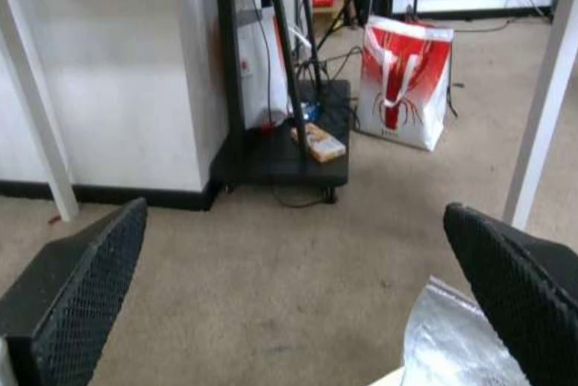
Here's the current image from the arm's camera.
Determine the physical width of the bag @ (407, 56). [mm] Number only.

282

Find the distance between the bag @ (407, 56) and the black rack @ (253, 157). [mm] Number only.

552

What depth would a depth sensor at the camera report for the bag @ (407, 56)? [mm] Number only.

1158

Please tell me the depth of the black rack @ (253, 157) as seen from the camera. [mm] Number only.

1126

